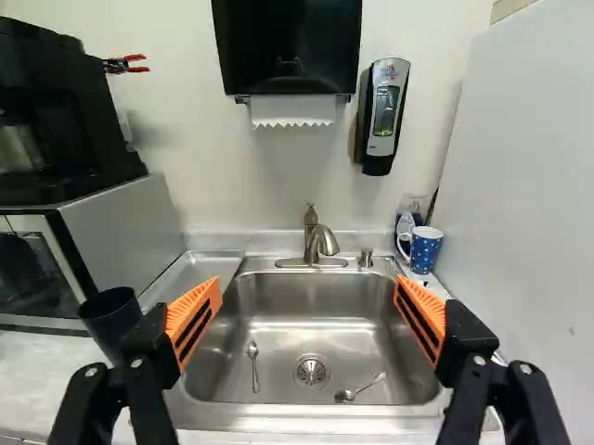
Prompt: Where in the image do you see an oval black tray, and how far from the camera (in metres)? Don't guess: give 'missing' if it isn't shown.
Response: missing

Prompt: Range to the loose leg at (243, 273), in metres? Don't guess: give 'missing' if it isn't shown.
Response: missing

Prompt: Distance, the steel sink at (316, 290) to the surface at (323, 236), in metres? Don't guess: give 'missing' if it isn't shown.
Response: 0.286

